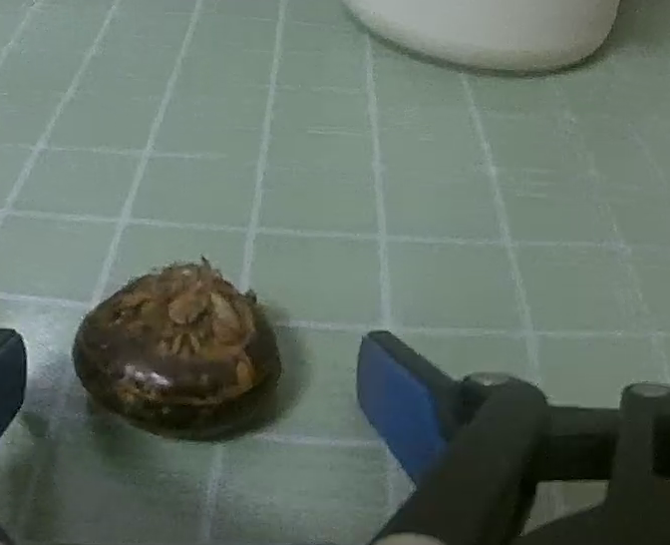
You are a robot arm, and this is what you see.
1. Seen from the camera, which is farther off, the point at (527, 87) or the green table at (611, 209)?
the point at (527, 87)
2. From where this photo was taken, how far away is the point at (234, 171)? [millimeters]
approximately 226 millimeters
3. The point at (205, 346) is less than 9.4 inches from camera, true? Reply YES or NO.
YES
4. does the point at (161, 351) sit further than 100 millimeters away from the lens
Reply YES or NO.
YES
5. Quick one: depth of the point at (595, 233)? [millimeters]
approximately 216 millimeters
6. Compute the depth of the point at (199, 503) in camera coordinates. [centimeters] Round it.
approximately 14 centimeters
